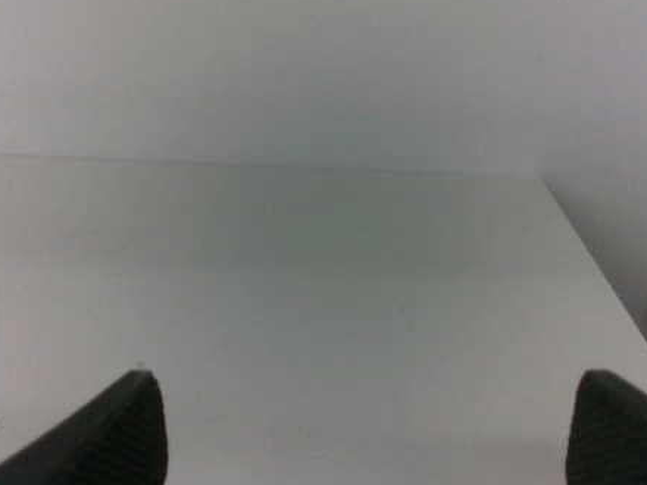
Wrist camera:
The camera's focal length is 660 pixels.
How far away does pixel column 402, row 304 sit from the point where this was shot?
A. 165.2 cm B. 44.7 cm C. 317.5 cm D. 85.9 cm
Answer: B
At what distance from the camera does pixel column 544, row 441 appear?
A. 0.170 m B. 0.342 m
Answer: B
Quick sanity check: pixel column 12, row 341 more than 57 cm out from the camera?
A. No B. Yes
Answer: A
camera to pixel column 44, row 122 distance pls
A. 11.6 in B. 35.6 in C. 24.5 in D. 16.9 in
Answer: C
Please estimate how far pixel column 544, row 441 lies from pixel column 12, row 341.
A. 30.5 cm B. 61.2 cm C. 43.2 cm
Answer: A
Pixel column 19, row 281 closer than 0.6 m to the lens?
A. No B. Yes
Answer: B
